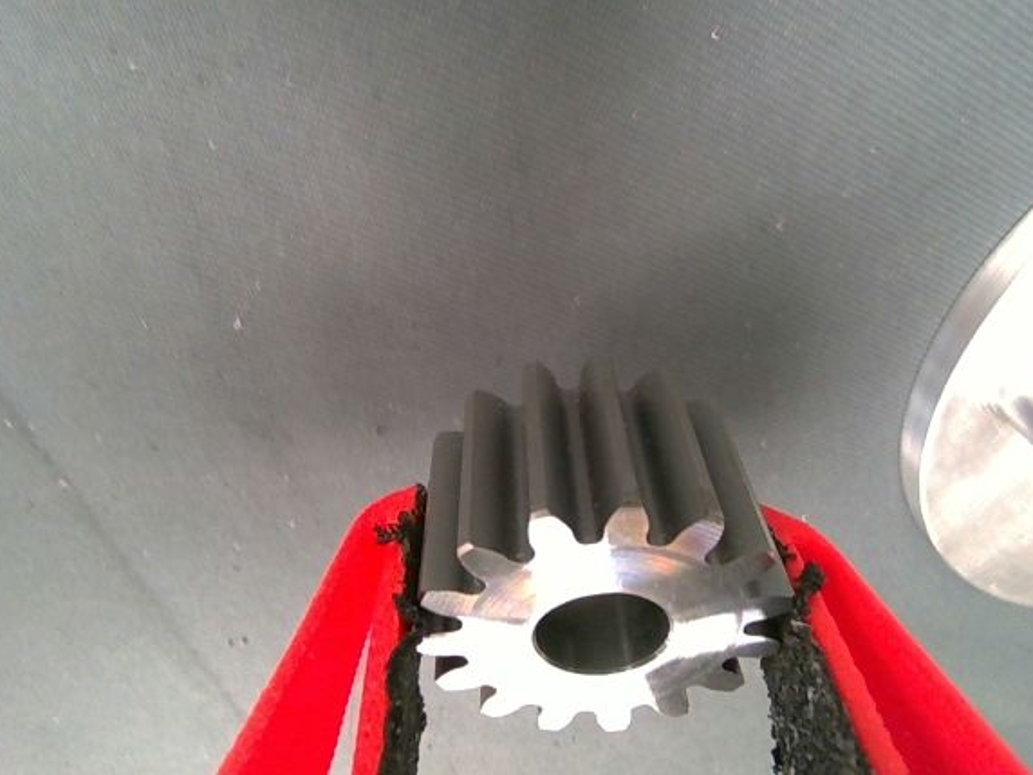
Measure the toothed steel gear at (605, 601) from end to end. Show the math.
Actual span ≈ 4.5 cm
Opposite edges: (603, 728), (611, 371)
Span in the image = sqrt((611 - 603)^2 + (728 - 371)^2) = 357 px
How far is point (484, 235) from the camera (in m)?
0.110
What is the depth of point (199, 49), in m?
0.093
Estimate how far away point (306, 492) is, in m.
0.136
